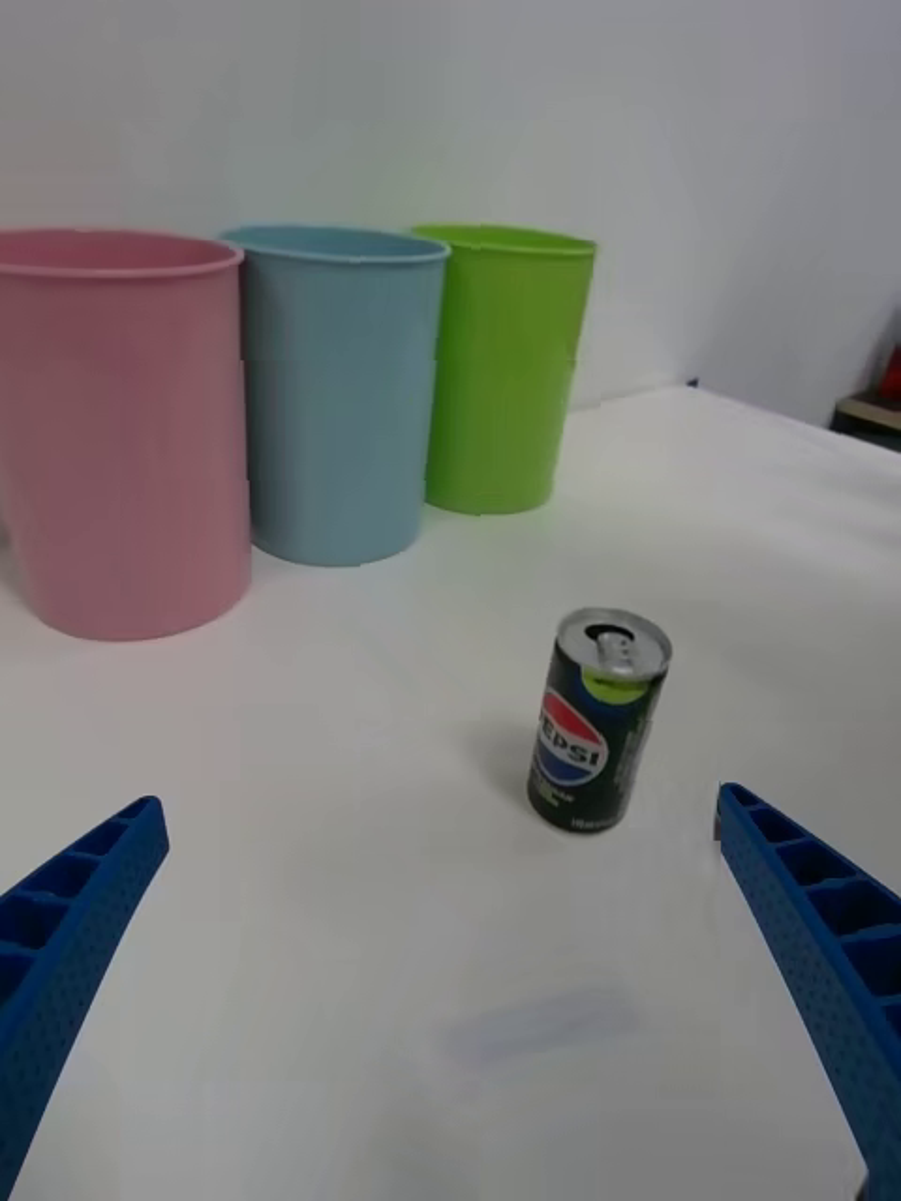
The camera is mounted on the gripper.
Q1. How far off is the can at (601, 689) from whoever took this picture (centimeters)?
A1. about 31.9 centimeters

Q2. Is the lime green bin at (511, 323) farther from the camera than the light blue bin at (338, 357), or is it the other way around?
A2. the lime green bin

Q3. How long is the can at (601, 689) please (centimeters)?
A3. about 11.2 centimeters

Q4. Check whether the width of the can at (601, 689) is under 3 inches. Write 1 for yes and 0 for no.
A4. 1

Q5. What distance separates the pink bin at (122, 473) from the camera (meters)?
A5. about 0.420 meters

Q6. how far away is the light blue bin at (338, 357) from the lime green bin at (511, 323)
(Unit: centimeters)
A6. about 16.4 centimeters

